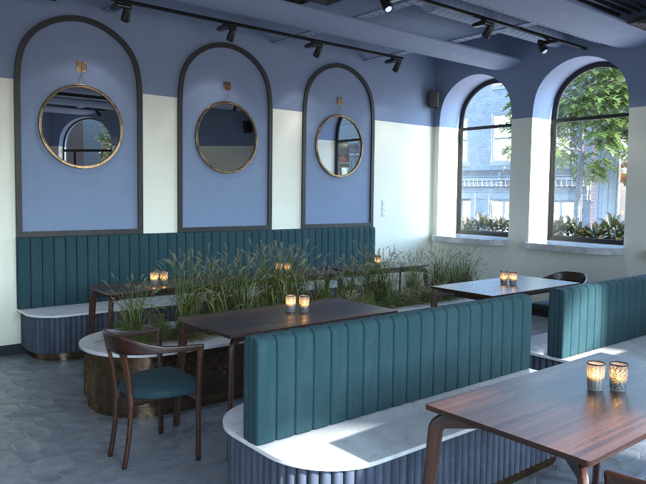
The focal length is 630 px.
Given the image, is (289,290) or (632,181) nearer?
(289,290)

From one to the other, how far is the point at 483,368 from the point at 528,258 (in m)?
5.10

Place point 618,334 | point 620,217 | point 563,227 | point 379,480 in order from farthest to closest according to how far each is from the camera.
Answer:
point 563,227, point 620,217, point 618,334, point 379,480

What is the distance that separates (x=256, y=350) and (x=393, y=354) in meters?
0.89

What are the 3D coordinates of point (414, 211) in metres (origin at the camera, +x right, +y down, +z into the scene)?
(1.40, -0.47, 9.72)

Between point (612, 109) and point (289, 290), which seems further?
point (612, 109)

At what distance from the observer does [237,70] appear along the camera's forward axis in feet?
24.8

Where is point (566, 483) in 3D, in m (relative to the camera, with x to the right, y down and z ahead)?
(1.37, 1.36, 3.59)

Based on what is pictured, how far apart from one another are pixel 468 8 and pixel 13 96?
476 cm

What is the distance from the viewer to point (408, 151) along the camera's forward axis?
31.3 feet

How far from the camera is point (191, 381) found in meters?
3.81

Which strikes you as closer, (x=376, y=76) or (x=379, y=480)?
(x=379, y=480)

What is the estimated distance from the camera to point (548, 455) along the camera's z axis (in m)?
3.72

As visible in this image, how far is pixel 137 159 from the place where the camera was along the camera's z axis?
22.4 ft

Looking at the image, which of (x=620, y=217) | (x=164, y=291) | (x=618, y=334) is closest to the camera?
(x=618, y=334)

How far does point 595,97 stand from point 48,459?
7675 mm

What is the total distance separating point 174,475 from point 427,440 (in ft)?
5.60

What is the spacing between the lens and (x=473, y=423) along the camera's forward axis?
7.91 feet

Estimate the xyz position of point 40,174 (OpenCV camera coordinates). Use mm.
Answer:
(-2808, -668, 6226)

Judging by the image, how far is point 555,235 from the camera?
8907 millimetres

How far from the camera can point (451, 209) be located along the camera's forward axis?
33.2 ft

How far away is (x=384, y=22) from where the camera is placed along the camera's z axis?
8.37m

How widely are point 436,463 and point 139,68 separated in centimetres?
558
